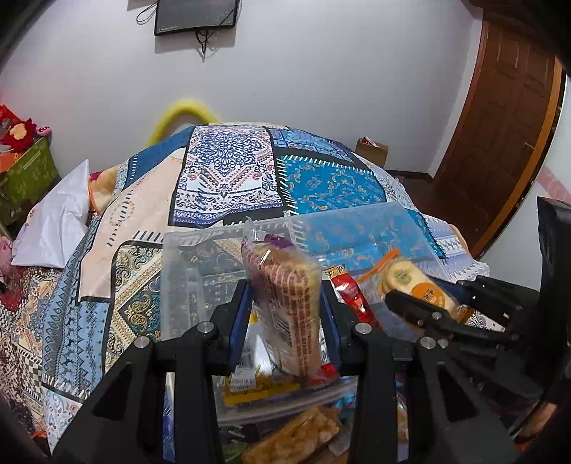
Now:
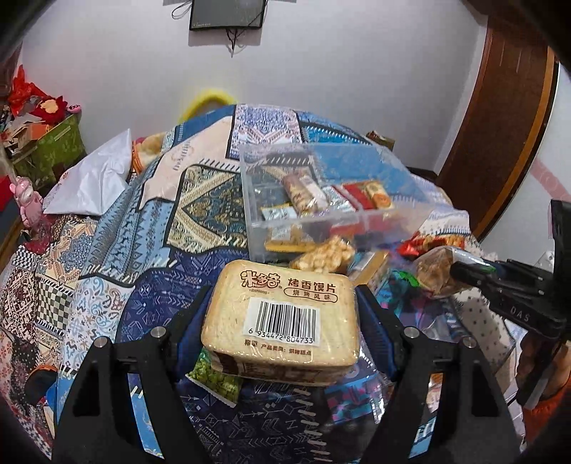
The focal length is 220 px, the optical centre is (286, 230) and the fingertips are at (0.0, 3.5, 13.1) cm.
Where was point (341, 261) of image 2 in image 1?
[316, 445]
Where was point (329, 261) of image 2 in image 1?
[298, 449]
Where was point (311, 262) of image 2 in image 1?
[272, 453]
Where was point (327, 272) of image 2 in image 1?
[293, 462]
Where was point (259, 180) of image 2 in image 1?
[212, 266]
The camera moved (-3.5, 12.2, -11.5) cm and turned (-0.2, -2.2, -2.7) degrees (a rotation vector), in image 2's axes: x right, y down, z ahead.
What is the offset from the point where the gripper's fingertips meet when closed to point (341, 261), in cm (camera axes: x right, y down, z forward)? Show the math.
In image 1: (316, 445)
Lens distortion: too large to triangulate
Depth by eye ≈ 21.1 cm
Right of the camera ≈ 5.5 cm
Down from the camera ≈ 3.0 cm
From the fingertips = (right, down, depth) - fingertips = (5.5, 3.0, 21.1) - (0.0, 3.5, 13.1) = (5.5, -0.5, 8.0) cm
Would closing now pinch that exact spot? no
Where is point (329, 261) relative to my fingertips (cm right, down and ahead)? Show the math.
In image 1: (298, 449)
Lens distortion: too large to triangulate
Depth by eye ≈ 20.9 cm
Right of the camera = (x - centre x) · depth / focal length = (329 - 286) · 20.9 / 220 = 4.1 cm
Down from the camera = (y - centre y) · depth / focal length = (261 - 230) · 20.9 / 220 = 2.9 cm
From the fingertips = (right, down, depth) - fingertips = (4.1, 2.9, 20.9) - (0.0, 3.5, 13.1) = (4.1, -0.6, 7.8) cm
Would closing now pinch that exact spot? no
